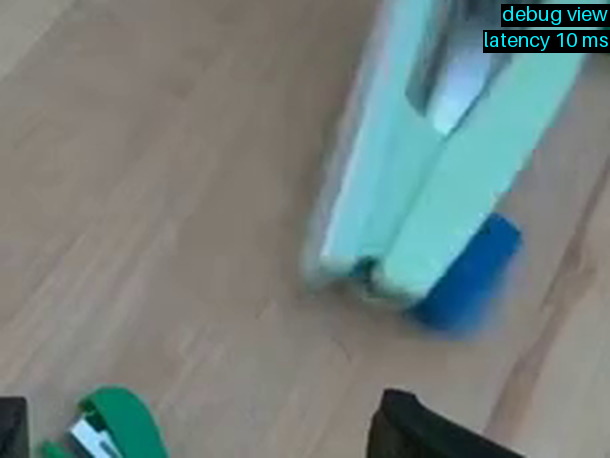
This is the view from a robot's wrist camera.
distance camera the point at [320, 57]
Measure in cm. approx. 31.0 centimeters
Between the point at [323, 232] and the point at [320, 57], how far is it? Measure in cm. approx. 8.0 centimeters
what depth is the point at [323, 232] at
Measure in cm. approx. 25.8 centimeters
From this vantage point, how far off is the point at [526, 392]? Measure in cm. approx. 30.0 centimeters
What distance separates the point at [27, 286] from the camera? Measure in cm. approx. 23.2 centimeters
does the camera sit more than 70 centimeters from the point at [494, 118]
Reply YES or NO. NO
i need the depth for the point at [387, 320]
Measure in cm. approx. 28.4 centimeters
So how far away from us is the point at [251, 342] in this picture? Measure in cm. approx. 25.9 centimeters
